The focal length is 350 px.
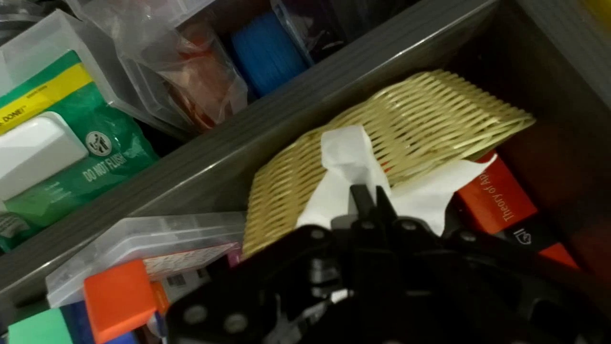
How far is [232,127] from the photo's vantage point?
23.2cm

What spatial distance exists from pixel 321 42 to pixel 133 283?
11.29 inches

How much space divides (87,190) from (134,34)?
0.192 metres

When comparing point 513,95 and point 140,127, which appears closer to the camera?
point 513,95

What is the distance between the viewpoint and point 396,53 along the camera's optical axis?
8.46 inches

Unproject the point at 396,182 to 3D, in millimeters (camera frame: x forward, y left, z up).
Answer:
(191, -50, -6)

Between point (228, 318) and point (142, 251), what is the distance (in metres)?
0.182

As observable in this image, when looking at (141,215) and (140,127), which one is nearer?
(141,215)

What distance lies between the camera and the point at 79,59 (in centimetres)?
35.2

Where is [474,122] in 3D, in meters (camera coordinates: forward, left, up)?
(0.199, -0.096, 0.028)

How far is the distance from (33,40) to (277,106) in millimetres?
294

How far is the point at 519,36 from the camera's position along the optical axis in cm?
21.8

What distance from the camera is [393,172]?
193 mm

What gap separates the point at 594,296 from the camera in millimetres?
93

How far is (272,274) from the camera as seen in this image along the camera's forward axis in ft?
0.321

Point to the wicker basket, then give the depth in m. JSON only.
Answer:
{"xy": [420, 120], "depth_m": 0.207}

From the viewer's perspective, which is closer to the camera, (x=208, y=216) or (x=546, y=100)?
(x=546, y=100)

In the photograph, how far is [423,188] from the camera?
18.4 cm
